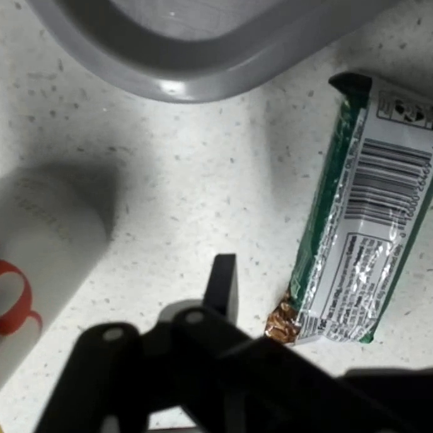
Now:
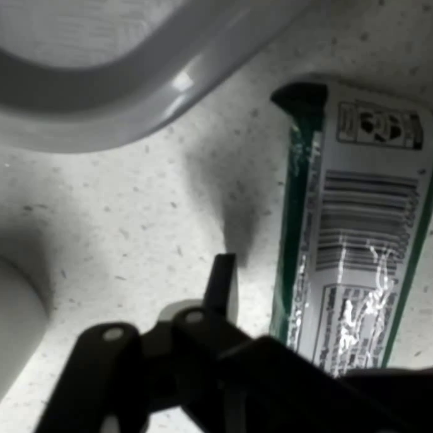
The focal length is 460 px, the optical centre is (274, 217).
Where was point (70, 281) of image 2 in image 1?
[132, 217]
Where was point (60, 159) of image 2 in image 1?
[150, 111]
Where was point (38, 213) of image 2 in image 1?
[119, 154]
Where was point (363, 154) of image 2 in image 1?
[394, 129]
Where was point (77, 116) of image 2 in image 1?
[182, 74]
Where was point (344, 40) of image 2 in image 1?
[387, 46]
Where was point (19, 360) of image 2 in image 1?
[86, 272]
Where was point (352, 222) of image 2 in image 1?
[377, 182]
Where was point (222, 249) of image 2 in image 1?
[264, 202]
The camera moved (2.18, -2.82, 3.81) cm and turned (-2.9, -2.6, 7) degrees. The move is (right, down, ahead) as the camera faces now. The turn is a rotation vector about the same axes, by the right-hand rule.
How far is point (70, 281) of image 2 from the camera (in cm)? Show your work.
Match in image 1: (132, 217)
Lens distortion: small
Without the rotation = (132, 217) rotated by (2.9, 2.6, -7) degrees = (154, 210)
Shift in x = 154 - 70 = 84 px
Pixels from centre = 154 - 274 = -120 px
Depth = (focal length · move right - pixels from centre · move ahead) / shift = (460 · 2.18 - (-120) · 3.81) / 84 = (1002.8 - (-457.2)) / 84 = 1460 / 84 = 17.4 cm
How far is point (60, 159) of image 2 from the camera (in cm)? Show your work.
Match in image 1: (150, 111)
Lens distortion: small
Without the rotation = (150, 111) rotated by (2.9, 2.6, -7) degrees = (157, 102)
Shift in x = 157 - 60 = 97 px
Pixels from centre = 157 - 274 = -117 px
Depth = (focal length · move right - pixels from centre · move ahead) / shift = (460 · 2.18 - (-117) · 3.81) / 97 = (1002.8 - (-445.77)) / 97 = 1448.57 / 97 = 14.9 cm
